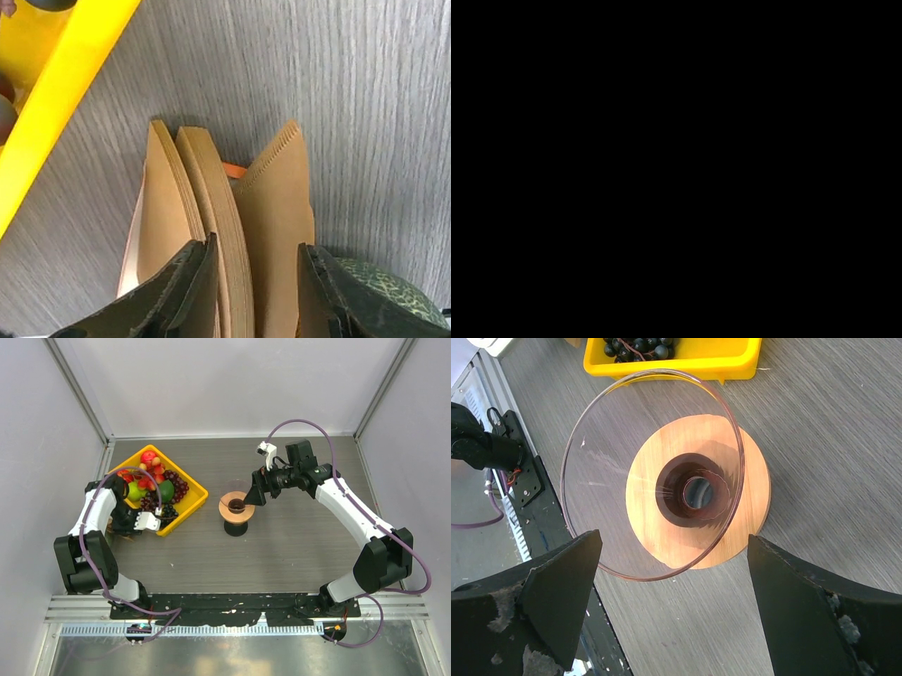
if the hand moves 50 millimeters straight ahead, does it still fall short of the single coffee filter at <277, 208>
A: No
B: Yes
A: No

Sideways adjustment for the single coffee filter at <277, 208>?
right by 8 millimeters

